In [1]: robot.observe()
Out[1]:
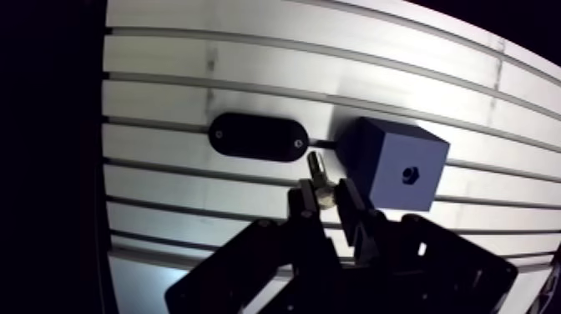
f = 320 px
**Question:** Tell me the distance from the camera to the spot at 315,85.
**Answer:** In this image, the depth of the spot at 315,85 is roughly 32.2 cm.

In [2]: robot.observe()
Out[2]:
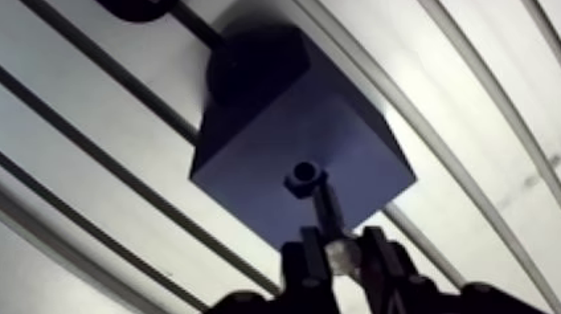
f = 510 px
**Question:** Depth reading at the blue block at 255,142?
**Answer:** The blue block at 255,142 sits 21.7 cm from the camera.

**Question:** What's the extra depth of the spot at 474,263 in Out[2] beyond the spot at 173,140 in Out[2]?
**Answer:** The distance from the camera to the spot at 474,263 in Out[2] exceeds that to the spot at 173,140 in Out[2] by 5.5 cm.

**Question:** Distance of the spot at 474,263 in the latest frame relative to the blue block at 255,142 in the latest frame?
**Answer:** In the real scene, the blue block at 255,142 in the latest frame and the spot at 474,263 in the latest frame are separated by 21.7 cm, point to point.

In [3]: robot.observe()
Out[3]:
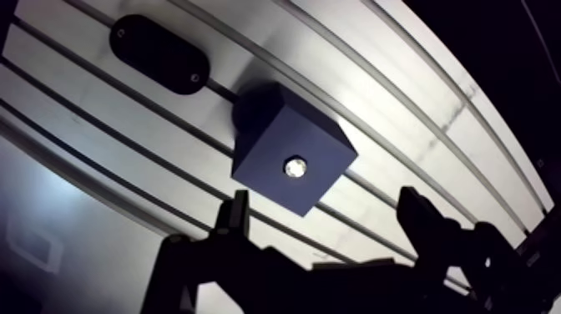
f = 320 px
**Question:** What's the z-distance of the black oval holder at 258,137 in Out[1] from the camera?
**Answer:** The z-distance from the camera to the black oval holder at 258,137 in Out[1] is 32.6 cm.

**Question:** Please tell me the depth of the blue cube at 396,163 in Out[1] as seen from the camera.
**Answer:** The blue cube at 396,163 in Out[1] is at a depth of 27.8 cm.

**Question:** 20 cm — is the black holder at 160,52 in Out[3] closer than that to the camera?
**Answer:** Nope.

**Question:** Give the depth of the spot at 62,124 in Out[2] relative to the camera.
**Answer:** The range from the camera to the spot at 62,124 in Out[2] is 28.9 cm.

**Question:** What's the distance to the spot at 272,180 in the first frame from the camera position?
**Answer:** Relative to the camera, the spot at 272,180 in the first frame sits at a depth of 36.1 cm.

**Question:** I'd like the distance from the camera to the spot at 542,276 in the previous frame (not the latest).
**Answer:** The spot at 542,276 in the previous frame (not the latest) lies at roughly 36.6 cm from the camera.

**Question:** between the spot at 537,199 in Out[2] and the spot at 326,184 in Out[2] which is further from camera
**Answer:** Between the spot at 537,199 in Out[2] and the spot at 326,184 in Out[2], the one lying at greater depth is the spot at 537,199 in Out[2].

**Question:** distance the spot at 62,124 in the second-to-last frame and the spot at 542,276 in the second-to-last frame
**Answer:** As the crow flies, the spot at 62,124 in the second-to-last frame to the spot at 542,276 in the second-to-last frame is 37.2 cm.

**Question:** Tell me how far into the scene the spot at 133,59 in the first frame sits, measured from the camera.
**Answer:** Seen from the camera, the spot at 133,59 in the first frame lies at a depth of 30.5 cm.

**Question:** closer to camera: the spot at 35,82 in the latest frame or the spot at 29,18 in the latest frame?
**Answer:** For the spot at 35,82 in the latest frame versus the spot at 29,18 in the latest frame, closer to the camera is the spot at 29,18 in the latest frame.

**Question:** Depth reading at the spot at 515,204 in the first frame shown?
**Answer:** The distance from the camera to the spot at 515,204 in the first frame shown is 38.9 cm.

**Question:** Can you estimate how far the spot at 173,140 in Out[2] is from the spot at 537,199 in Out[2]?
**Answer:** The real-world distance between the spot at 537,199 in Out[2] and the spot at 173,140 in Out[2] is approximately 24.8 cm.

